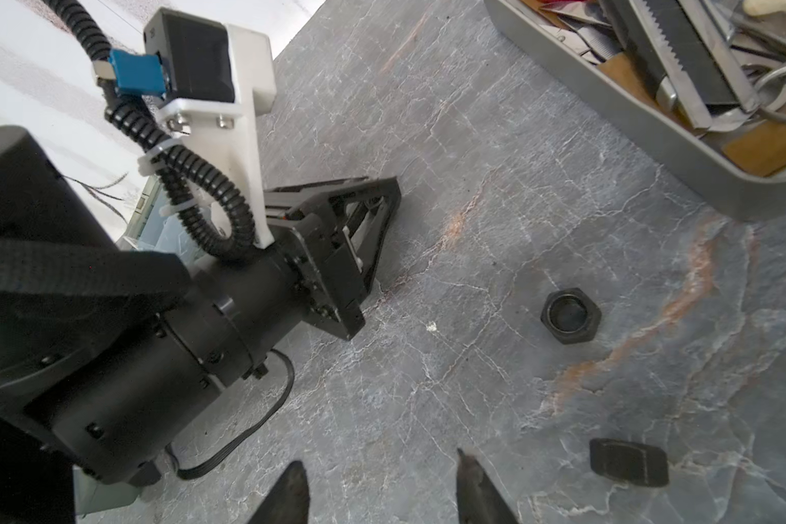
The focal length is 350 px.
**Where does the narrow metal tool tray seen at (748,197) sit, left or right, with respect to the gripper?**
Right.

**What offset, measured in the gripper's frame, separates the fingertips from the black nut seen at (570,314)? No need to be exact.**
Right 9 cm, then up 1 cm, then forward 7 cm.

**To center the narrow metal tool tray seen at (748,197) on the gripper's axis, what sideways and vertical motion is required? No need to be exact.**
Right 13 cm, then up 6 cm.

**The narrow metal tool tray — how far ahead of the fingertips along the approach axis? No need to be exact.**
6 cm.

